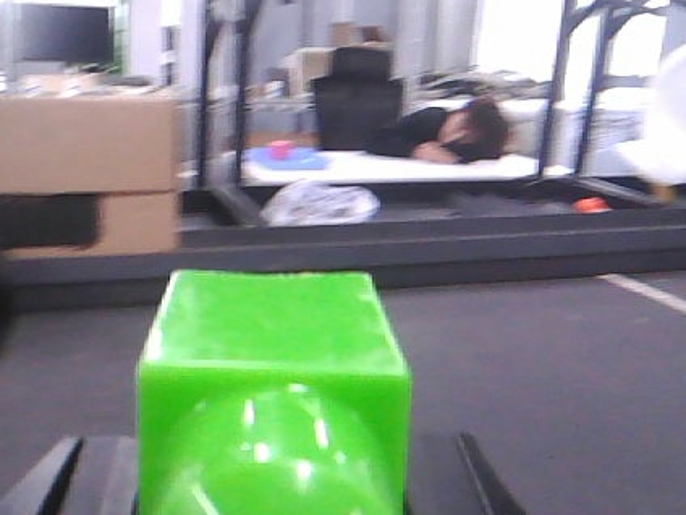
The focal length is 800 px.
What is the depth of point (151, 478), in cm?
8.9
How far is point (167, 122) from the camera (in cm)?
102.7
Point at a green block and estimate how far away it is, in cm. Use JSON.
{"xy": [272, 368], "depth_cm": 9.2}
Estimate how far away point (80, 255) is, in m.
1.03
